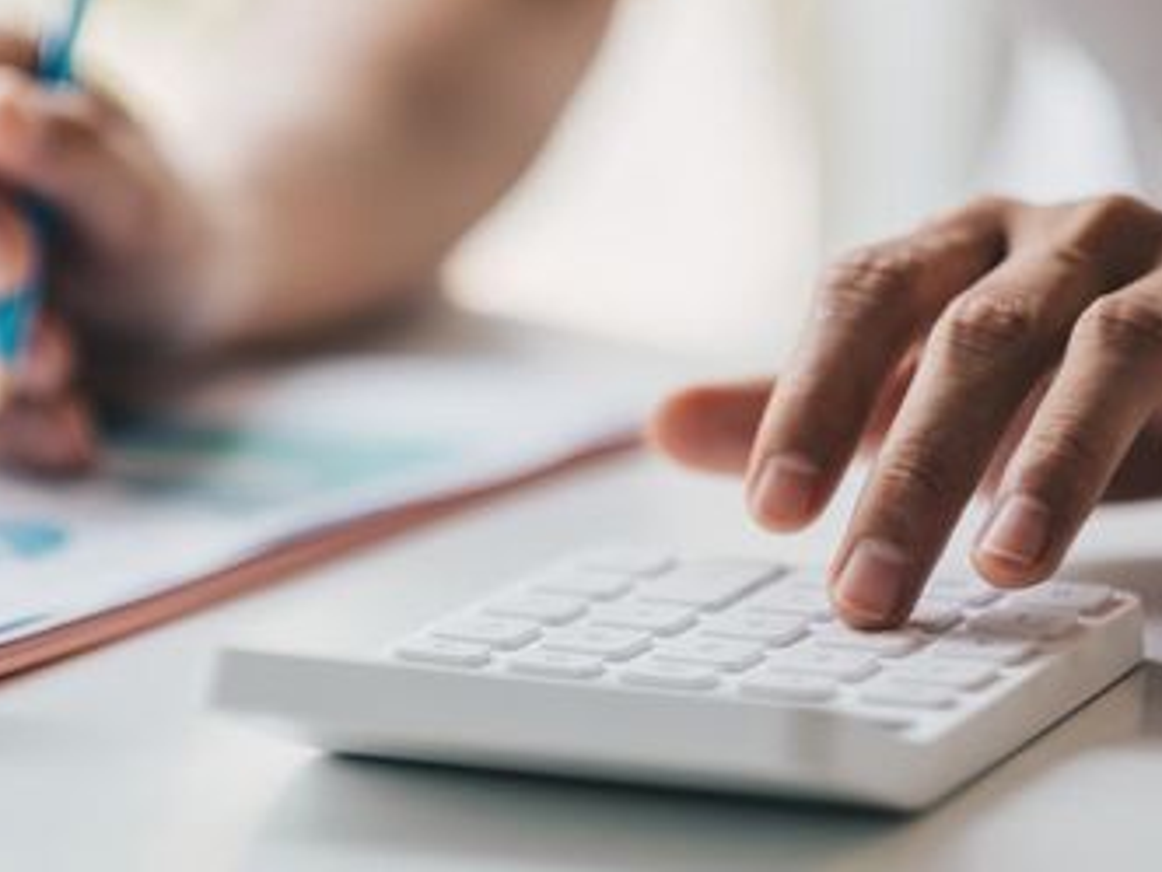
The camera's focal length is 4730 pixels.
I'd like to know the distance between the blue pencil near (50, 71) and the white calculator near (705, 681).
approximately 44.1 centimeters

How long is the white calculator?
approximately 16.3 centimeters

